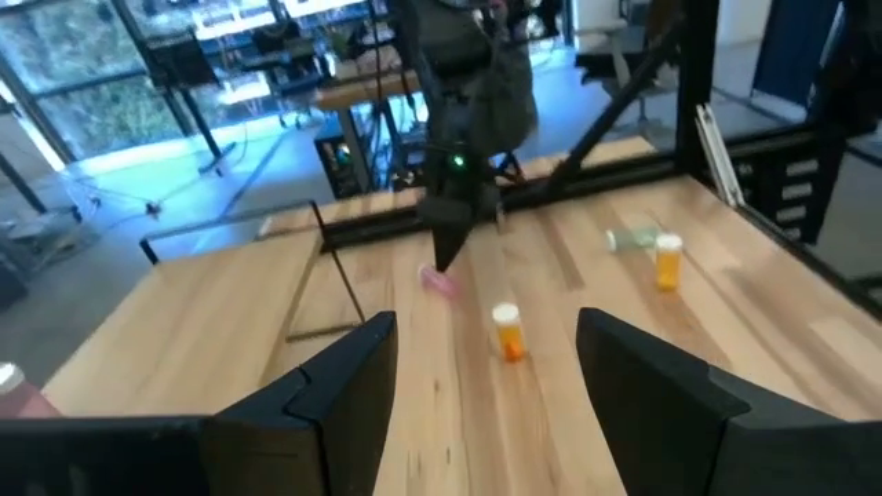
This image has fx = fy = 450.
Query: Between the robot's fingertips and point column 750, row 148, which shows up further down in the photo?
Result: the robot's fingertips
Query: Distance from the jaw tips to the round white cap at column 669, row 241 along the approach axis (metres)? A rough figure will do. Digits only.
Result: 0.37
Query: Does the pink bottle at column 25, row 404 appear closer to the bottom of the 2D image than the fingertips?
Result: yes
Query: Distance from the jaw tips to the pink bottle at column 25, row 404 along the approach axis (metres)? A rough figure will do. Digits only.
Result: 0.13
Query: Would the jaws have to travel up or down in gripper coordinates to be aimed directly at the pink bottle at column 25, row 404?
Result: down
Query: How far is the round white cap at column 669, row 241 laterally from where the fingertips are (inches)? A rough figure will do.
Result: right 9
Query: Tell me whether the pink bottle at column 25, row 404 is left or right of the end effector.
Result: left
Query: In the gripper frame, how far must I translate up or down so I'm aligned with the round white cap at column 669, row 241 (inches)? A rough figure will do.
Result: down 4
